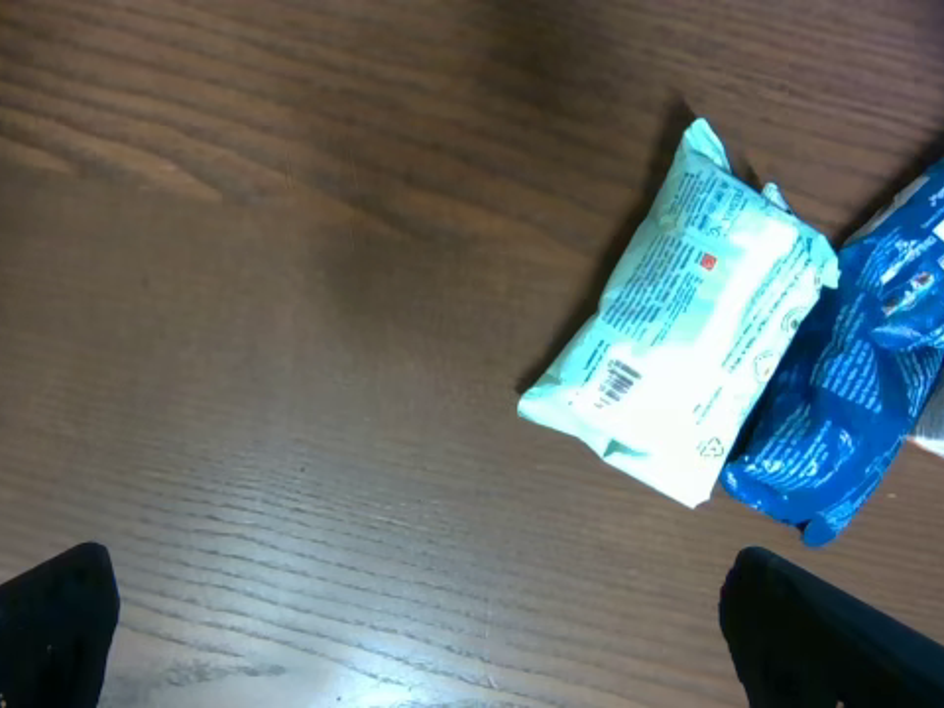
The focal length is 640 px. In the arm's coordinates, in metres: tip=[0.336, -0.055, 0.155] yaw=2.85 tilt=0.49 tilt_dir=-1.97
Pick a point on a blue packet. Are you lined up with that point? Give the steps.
Blue packet: at (937, 254)
Going straight down, the gripper lands at: (388, 451)
Error right in the picture ≈ 0.210 m
Error up in the picture ≈ 0.081 m
Picture right, in the arm's axes = (cos(yaw), sin(yaw)) = (cos(2.85), sin(2.85)) = (-0.958, 0.287)
Picture up, in the arm's axes = (-sin(yaw), cos(yaw)) = (-0.287, -0.958)
Move = error right · picture right + error up · picture up = 0.210 · (-0.958, 0.287) + 0.081 · (-0.287, -0.958) = (-0.224, -0.017) m
Goal = tip + move = (0.336, -0.055) + (-0.224, -0.017) = (0.112, -0.072) m
Distance to move = √((-0.224)² + (-0.017)²) = 0.225 m
Lined up (within 0.02 m)? 0.225 ≥ 0.02, so no
